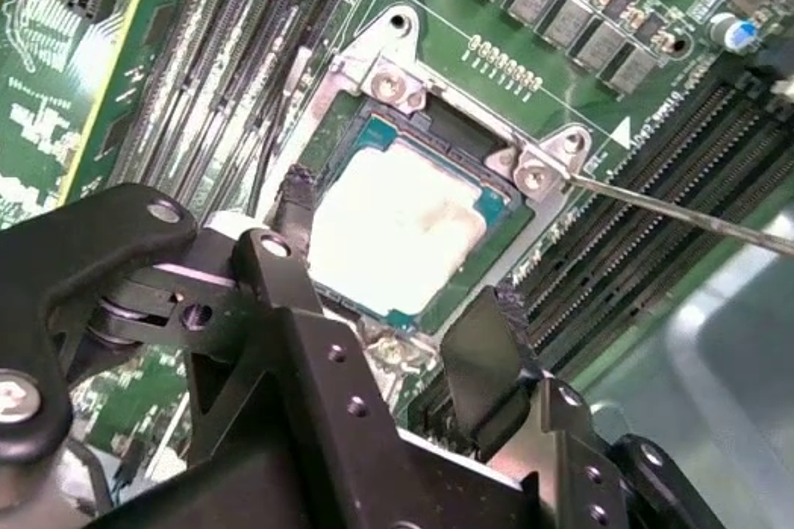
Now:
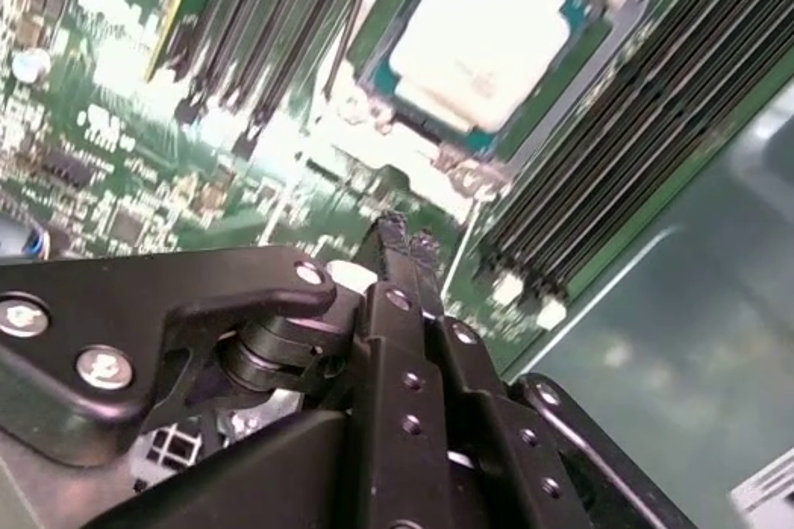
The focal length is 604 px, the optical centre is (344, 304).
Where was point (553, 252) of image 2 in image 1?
hidden
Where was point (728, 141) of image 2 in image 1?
[662, 319]
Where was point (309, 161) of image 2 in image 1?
hidden
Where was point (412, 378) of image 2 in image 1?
on the gripper
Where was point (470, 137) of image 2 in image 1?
[390, 316]
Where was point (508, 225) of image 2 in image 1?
[437, 392]
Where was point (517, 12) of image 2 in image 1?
[430, 206]
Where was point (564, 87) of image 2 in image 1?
[487, 268]
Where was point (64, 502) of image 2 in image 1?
on the gripper
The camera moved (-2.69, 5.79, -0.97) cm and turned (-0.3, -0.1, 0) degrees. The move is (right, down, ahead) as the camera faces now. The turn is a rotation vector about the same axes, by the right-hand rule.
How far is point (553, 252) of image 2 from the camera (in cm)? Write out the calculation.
Match in image 1: hidden, so can't triangulate
Estimated depth: about 22.1 cm
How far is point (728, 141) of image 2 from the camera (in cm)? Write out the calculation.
Match in image 1: (662, 319)
Lens distortion: small
Without the rotation = (662, 319) rotated by (0.3, 0.1, 0) degrees = (663, 316)
Shift in y = 316 - 141 = 175 px
Pixels from centre = 316 - 304 = 12 px
Depth = (focal length * move down - pixels from centre * move ahead) / shift = (604 * 5.79 - 12 * (-0.97)) / 175 = (3497.16 - (-11.64)) / 175 = 3508.8 / 175 = 20.1 cm
